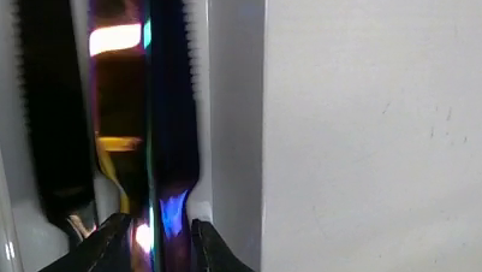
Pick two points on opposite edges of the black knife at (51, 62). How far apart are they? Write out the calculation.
Actual size ≈ 1.7 cm
Edge pixels: (21, 67), (77, 59)
Size in the image = √((77 - 21)² + (67 - 59)²) = 57 px
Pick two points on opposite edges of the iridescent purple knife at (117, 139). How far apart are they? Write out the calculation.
Actual size ≈ 1.7 cm
Edge pixels: (96, 140), (148, 138)
Size in the image = √((148 - 96)² + (140 - 138)²) = 52 px
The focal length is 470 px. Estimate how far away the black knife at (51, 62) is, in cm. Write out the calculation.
Distance = focal length · actual size / size in the image = 470 · 1.7 / 57 = 14.0 cm
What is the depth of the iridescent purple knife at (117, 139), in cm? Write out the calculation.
Distance = focal length · actual size / size in the image = 470 · 1.7 / 52 = 15.4 cm
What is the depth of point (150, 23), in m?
0.151
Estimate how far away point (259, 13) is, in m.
0.176
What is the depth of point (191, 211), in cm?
18.7
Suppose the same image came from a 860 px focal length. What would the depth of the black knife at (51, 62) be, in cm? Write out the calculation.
Distance = focal length · actual size / size in the image = 860 · 1.7 / 57 = 25.6 cm
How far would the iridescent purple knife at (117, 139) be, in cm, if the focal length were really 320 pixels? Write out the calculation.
Distance = focal length · actual size / size in the image = 320 · 1.7 / 52 = 10.5 cm
